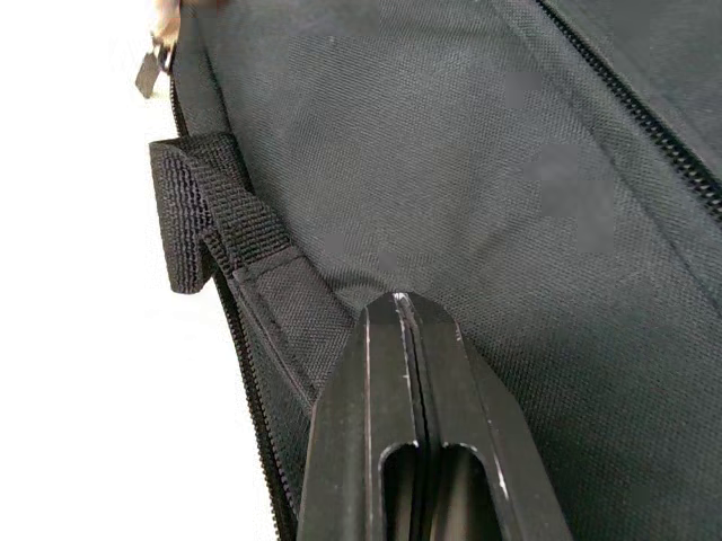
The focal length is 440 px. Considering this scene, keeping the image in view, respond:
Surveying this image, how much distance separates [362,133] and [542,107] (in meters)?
0.044

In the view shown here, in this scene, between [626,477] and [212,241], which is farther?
[212,241]

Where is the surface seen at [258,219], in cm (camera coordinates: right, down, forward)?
(-2.6, -1.3, 11.5)

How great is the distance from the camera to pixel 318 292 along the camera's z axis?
0.354 ft

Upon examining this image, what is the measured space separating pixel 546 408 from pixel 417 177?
58 millimetres

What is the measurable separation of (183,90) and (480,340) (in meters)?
0.124

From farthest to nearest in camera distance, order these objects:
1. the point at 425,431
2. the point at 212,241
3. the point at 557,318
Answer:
the point at 212,241 → the point at 557,318 → the point at 425,431

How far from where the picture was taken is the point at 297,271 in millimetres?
111

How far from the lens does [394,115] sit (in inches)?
4.46

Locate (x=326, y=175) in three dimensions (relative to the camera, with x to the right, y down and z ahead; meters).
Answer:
(-0.009, -0.025, 0.120)

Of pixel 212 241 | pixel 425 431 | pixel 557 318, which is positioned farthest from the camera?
pixel 212 241

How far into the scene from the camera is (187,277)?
115 millimetres

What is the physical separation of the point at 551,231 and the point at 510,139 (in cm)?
2.4

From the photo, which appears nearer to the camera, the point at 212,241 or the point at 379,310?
the point at 379,310

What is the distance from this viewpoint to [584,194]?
0.293 ft

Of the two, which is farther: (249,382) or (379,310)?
(249,382)

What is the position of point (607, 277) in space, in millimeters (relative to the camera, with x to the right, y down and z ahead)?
(47, 2, 84)

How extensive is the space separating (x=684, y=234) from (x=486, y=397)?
0.049m

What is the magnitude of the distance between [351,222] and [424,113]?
33mm

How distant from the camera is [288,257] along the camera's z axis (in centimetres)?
11.3

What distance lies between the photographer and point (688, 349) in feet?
0.250

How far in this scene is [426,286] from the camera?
0.102 meters

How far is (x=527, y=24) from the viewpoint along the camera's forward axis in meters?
0.103
